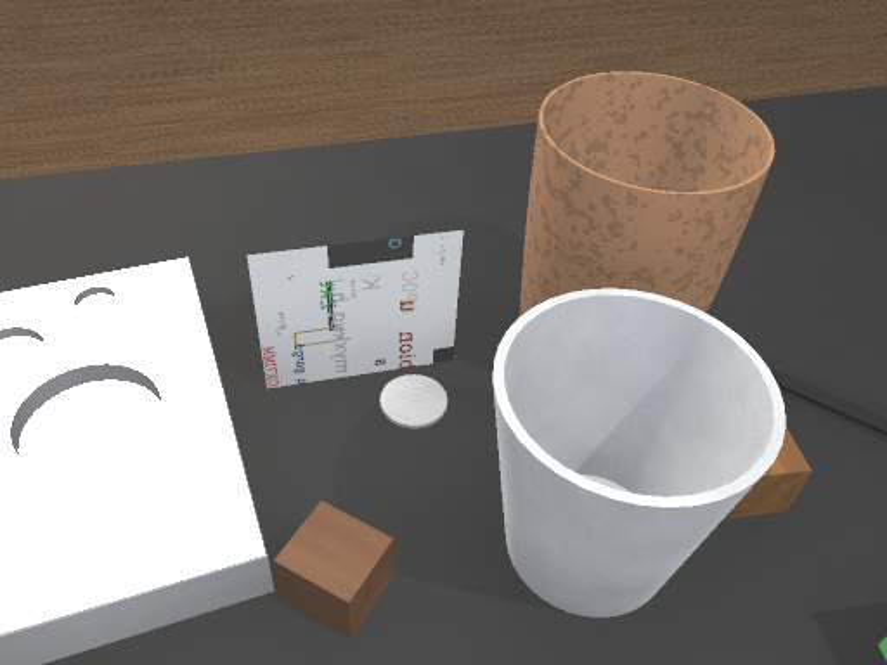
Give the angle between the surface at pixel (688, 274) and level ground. 88°
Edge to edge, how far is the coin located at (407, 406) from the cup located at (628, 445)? 4.3 centimetres
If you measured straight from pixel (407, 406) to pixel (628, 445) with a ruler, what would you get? 8.4 centimetres
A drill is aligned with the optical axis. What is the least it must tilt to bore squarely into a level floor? 46°
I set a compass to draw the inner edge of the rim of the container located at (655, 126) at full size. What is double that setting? 7.3 centimetres
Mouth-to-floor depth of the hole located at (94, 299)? 0.4 centimetres
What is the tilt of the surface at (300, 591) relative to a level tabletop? 90°
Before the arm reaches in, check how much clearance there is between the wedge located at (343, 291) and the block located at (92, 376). 1.6 centimetres
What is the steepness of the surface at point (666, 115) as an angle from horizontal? 89°
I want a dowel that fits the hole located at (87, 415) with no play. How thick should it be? 4.8 centimetres
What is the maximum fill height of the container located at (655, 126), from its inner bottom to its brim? 10.1 centimetres
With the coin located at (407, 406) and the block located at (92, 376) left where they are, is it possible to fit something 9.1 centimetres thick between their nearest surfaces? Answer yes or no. No
